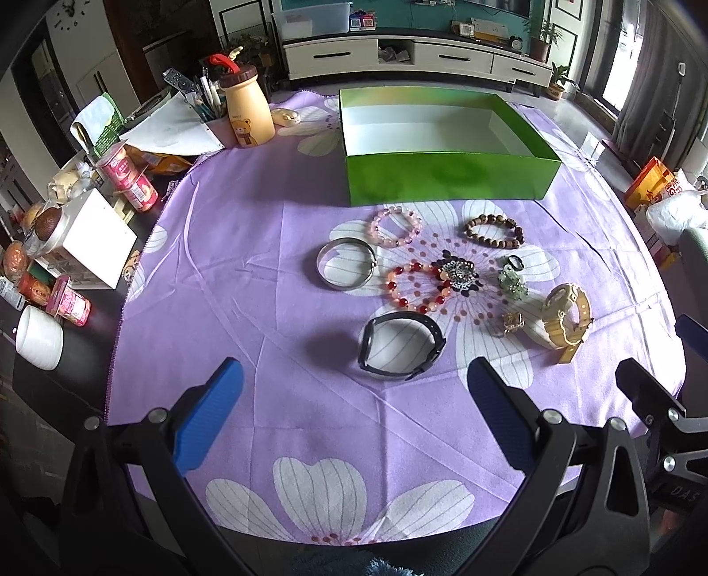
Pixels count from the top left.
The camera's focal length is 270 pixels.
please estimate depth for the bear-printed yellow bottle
346 mm
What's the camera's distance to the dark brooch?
261 mm
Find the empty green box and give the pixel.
(447,180)
